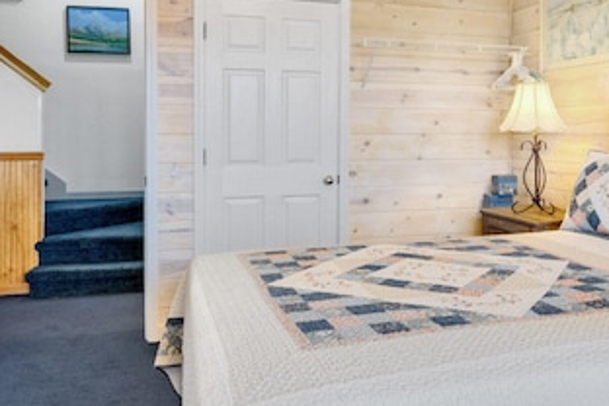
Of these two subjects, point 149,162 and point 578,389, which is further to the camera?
point 149,162

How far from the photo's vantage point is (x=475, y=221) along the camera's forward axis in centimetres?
400

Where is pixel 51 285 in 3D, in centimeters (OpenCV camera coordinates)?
(-169, 54, 463)

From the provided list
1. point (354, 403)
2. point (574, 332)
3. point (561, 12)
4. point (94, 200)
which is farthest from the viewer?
point (94, 200)

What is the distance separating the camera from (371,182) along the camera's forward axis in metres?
3.84

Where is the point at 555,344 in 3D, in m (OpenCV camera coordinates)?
(0.54, 0.31, 1.33)

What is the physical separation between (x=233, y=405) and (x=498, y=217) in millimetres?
2610

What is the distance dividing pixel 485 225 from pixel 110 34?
13.6ft

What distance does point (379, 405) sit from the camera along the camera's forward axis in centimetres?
116

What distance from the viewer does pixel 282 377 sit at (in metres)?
1.25

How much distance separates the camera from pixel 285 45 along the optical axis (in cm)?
364

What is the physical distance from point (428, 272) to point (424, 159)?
196 centimetres

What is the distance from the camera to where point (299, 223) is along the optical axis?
3.77 m

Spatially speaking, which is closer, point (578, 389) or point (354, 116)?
point (578, 389)

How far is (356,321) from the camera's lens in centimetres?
155

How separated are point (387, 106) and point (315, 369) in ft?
8.99

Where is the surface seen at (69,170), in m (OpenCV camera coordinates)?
(-2.12, -0.32, 6.10)

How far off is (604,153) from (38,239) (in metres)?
3.95

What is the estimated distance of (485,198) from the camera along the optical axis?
393 centimetres

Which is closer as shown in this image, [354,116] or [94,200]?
[354,116]

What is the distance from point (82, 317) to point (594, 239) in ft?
10.1

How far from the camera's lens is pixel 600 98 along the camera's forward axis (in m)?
3.07

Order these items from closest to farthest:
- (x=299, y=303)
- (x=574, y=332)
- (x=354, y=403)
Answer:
(x=354, y=403)
(x=574, y=332)
(x=299, y=303)
